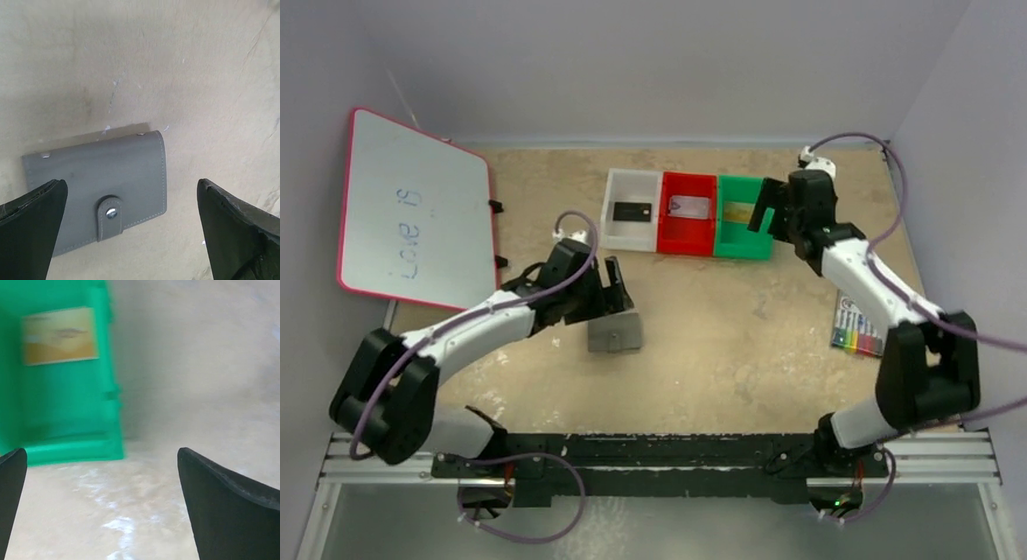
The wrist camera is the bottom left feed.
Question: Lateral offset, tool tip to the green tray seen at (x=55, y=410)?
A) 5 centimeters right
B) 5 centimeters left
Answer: B

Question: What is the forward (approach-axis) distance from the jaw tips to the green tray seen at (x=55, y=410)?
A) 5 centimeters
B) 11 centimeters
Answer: B

